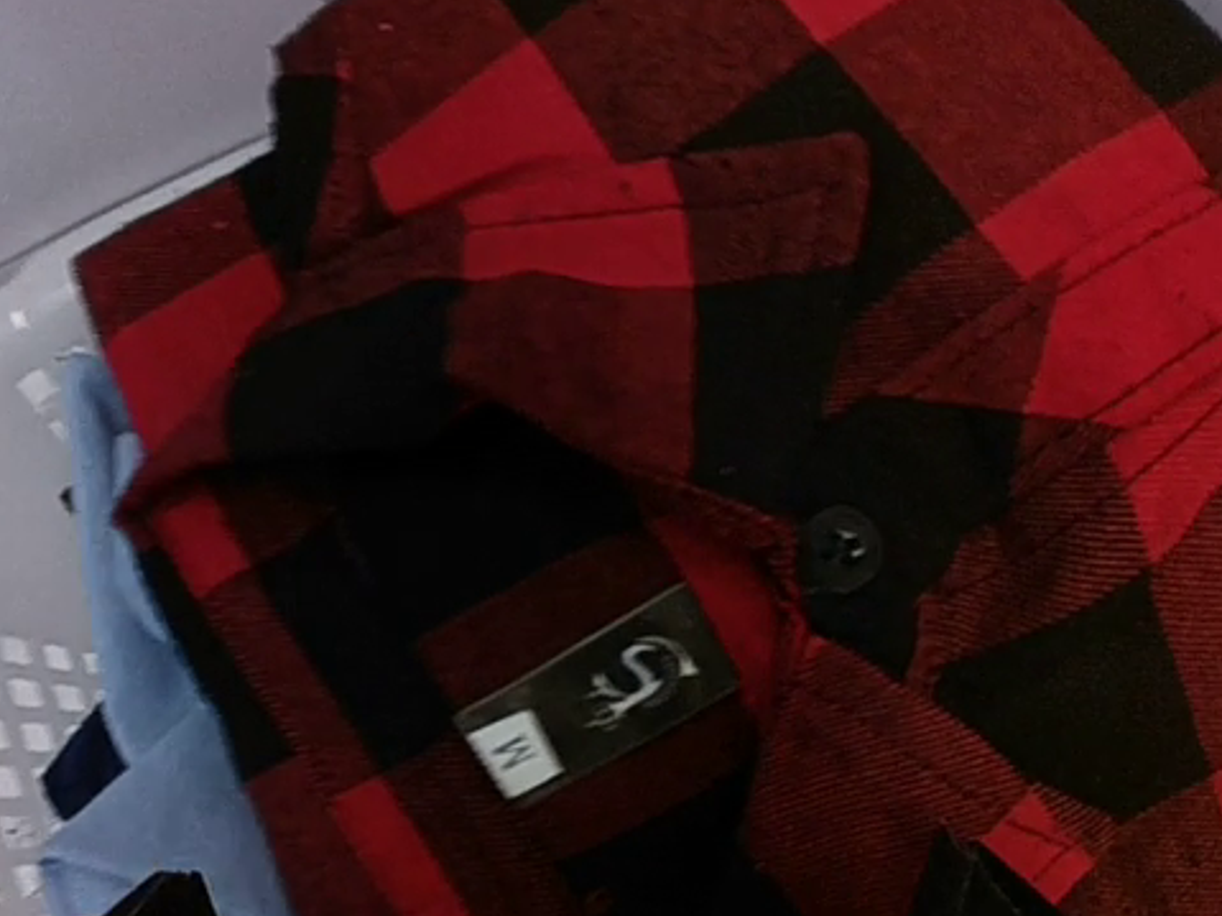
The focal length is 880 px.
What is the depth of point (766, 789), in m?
0.11
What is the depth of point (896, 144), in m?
0.11
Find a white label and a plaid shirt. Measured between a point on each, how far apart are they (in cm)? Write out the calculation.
White label: at (514, 746), depth ~ 12.0 cm
Plaid shirt: at (690, 215), depth ~ 12.3 cm
Difference in the image plane ~ 8.0 cm
Depth difference = 12.3 - 12.0 = 0.3 cm
Straight-line distance = sqrt(difference in the image plane**2 + depth difference**2) = sqrt(8.0**2 + 0.3**2) = 8.0 cm
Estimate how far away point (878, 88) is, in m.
0.12
